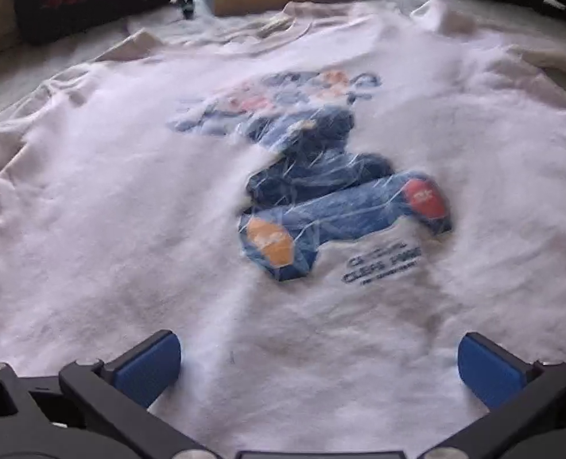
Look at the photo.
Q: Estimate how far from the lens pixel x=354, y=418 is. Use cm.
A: 13.2 cm
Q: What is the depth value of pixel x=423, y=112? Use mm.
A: 260 mm
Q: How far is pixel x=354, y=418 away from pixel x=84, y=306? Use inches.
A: 4.6 in
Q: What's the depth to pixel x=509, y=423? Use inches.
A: 2.5 in
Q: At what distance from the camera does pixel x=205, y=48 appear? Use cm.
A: 35.0 cm
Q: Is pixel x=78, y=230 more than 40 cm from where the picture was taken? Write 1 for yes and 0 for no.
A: 0
